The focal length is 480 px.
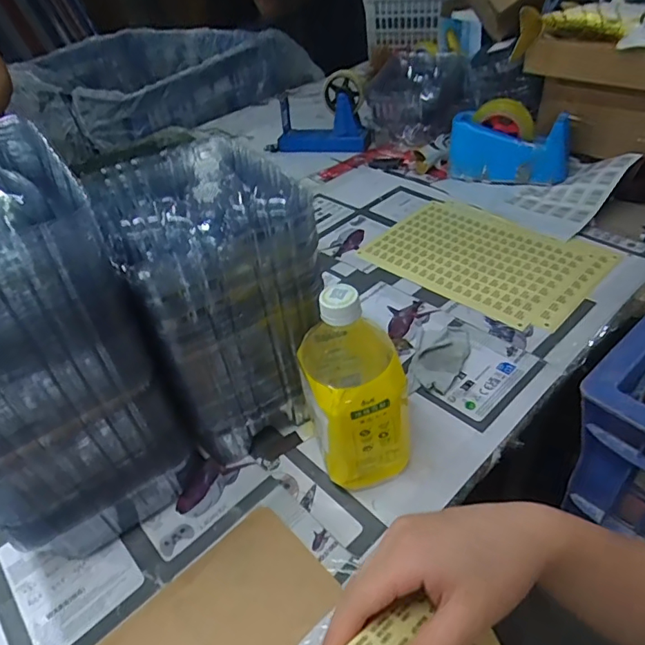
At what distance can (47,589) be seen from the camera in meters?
0.419

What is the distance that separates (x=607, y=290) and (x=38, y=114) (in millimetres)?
1510

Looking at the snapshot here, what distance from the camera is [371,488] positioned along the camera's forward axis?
1.504 feet

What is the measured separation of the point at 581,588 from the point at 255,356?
28.5cm

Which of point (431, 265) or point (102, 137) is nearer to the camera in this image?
point (431, 265)

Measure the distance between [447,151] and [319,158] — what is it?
0.268 metres

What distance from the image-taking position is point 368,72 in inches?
48.78

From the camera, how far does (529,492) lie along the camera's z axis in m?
0.868

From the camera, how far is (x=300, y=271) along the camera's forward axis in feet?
1.333

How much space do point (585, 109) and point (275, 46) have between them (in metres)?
0.871

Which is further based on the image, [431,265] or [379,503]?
[431,265]

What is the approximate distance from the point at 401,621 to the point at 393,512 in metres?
0.168

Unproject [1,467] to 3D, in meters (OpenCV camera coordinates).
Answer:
(-0.223, 0.101, 0.336)

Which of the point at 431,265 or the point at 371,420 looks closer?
the point at 371,420

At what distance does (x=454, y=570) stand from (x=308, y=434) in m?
0.262

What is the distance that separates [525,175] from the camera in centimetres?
86.4

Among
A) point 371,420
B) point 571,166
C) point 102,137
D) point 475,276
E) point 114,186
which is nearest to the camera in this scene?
point 371,420

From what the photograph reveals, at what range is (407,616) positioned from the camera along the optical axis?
0.921 ft

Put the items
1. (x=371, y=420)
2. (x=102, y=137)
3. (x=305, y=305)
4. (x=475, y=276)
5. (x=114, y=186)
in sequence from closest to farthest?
1. (x=371, y=420)
2. (x=305, y=305)
3. (x=114, y=186)
4. (x=475, y=276)
5. (x=102, y=137)

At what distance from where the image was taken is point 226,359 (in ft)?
1.351

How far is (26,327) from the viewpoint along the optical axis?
29.4cm

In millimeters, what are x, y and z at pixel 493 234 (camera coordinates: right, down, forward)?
(274, -141, 775)

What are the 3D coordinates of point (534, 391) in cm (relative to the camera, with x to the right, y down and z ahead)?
(23.4, 7.6, 53.3)
